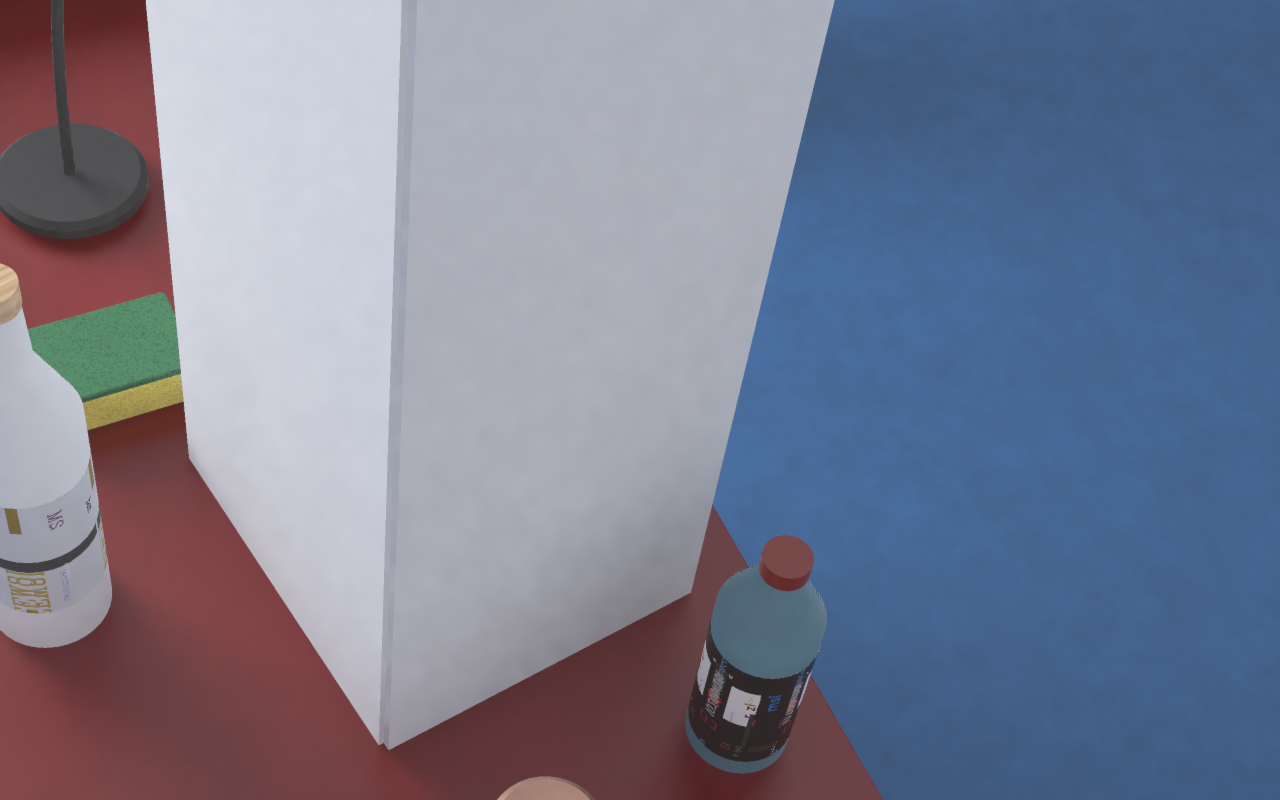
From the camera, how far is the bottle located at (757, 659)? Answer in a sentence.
The z-distance from the camera to the bottle located at (757, 659) is 117.5 centimeters.
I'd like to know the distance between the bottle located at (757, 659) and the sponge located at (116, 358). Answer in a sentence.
A straight line from the bottle located at (757, 659) to the sponge located at (116, 358) would be 50.7 centimeters long.
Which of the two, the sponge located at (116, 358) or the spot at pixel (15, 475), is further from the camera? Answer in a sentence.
Between the spot at pixel (15, 475) and the sponge located at (116, 358), the one that lies farther from the camera is the sponge located at (116, 358).
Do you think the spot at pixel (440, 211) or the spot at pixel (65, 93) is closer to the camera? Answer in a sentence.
Of the spot at pixel (440, 211) and the spot at pixel (65, 93), the shallower in depth is the spot at pixel (440, 211).
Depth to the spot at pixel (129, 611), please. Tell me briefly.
The depth of the spot at pixel (129, 611) is 130.1 centimeters.
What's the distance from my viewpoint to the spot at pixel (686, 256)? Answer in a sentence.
The spot at pixel (686, 256) lies at roughly 105.2 centimeters from the camera.
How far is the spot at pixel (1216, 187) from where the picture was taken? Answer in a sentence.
The camera is separated from the spot at pixel (1216, 187) by 297.5 centimeters.
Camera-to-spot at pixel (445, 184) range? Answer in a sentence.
The camera is separated from the spot at pixel (445, 184) by 89.0 centimeters.
